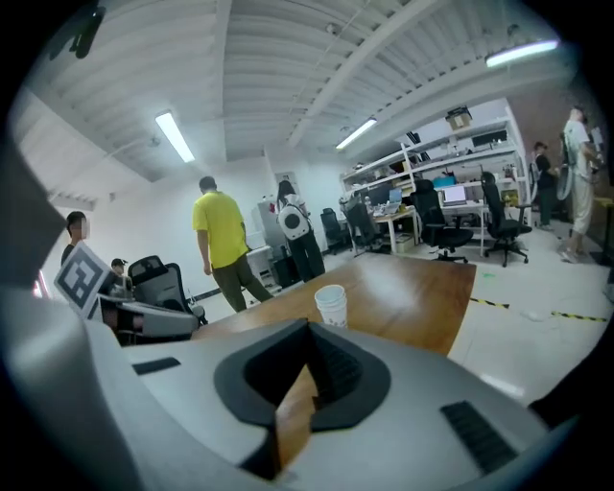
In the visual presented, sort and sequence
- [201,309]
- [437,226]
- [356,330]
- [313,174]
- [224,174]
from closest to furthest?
1. [356,330]
2. [201,309]
3. [437,226]
4. [224,174]
5. [313,174]

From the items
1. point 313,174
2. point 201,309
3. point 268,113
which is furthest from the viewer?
point 313,174

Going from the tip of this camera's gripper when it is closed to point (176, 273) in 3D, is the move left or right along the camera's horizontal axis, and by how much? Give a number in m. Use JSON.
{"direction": "left", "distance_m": 1.091}

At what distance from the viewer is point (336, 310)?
1.036 ft

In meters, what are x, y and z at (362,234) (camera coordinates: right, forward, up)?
(0.914, 2.276, 0.151)

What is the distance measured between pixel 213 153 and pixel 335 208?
3213mm

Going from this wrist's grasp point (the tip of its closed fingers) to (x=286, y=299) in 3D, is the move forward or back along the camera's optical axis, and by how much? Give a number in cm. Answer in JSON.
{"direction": "forward", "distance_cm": 51.0}

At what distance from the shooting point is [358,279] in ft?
2.026

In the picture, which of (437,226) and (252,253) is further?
(252,253)

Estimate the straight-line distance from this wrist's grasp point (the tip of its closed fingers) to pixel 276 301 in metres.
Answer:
0.567

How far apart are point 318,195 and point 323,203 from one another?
0.250m

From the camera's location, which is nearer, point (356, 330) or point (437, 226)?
point (356, 330)

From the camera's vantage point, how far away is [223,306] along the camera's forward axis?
217.0 cm

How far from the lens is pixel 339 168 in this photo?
3.873 metres

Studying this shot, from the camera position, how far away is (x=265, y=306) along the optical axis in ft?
1.965

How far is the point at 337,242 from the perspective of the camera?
3.717 metres

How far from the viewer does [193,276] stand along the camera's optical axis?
8.107 ft

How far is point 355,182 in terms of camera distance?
3936 millimetres

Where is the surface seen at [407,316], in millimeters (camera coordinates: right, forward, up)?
(279, 327, -203)

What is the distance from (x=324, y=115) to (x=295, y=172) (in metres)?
1.378

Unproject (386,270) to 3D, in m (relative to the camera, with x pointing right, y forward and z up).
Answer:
(0.367, 0.610, -0.126)

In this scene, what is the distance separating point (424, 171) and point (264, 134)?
3329 millimetres

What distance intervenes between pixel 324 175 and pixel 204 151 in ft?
9.436

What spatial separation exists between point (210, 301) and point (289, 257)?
72.64 inches

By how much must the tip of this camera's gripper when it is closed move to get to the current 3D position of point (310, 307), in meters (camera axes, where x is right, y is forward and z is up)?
(0.022, 0.411, -0.187)

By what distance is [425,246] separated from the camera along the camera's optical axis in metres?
2.289

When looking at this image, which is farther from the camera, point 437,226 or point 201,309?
point 437,226
